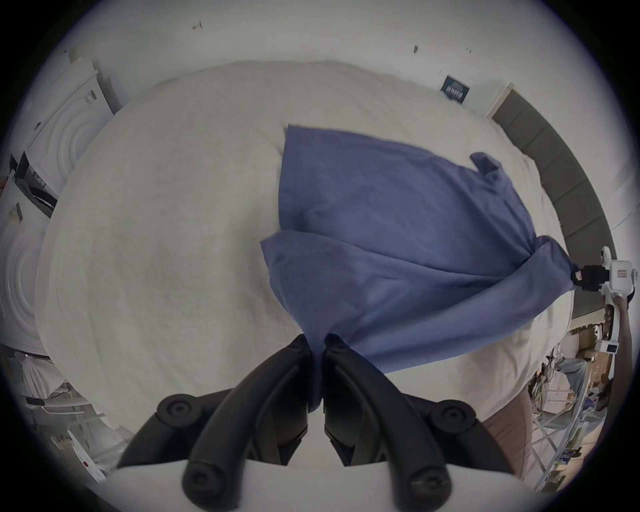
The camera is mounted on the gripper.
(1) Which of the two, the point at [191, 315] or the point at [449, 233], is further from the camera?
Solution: point at [449, 233]
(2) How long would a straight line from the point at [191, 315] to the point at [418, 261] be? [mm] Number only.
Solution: 281
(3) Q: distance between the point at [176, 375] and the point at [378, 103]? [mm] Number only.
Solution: 652
